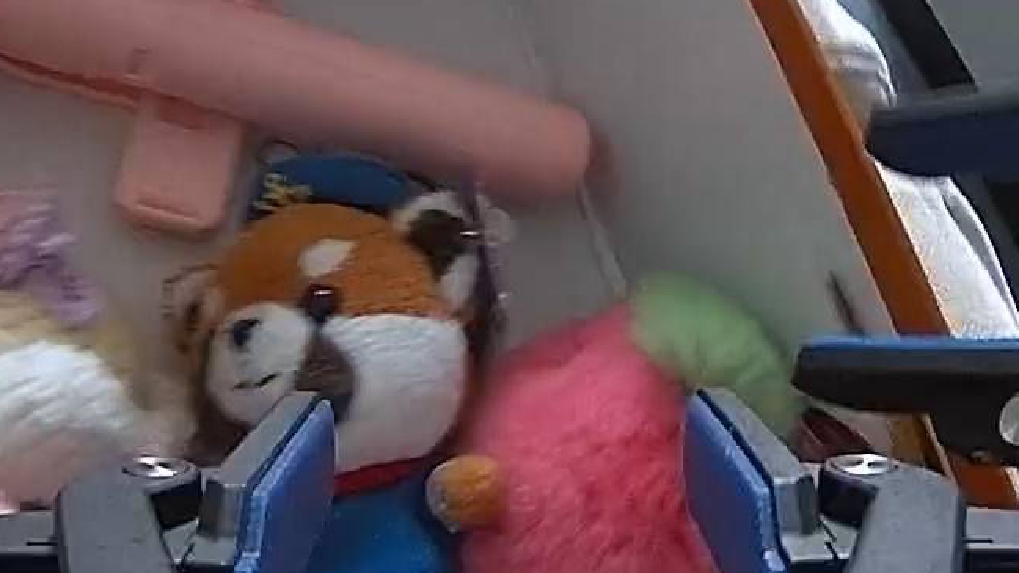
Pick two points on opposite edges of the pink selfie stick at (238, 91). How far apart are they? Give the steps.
Real size ≈ 6.1 cm
Endpoints: (189, 228), (268, 10)
Apparent size = √((268 − 189)² + (228 − 10)²) = 232 px
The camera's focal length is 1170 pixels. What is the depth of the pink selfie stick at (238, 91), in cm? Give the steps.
Distance from the camera = focal length × real size ÷ apparent size = 1170 × 6.1 ÷ 232 = 30.8 cm
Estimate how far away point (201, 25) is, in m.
0.294
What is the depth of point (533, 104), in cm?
31.7
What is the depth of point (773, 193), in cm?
26.0
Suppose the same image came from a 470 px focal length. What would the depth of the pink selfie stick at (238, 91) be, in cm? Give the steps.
Distance from the camera = focal length × real size ÷ apparent size = 470 × 6.1 ÷ 232 = 12.4 cm
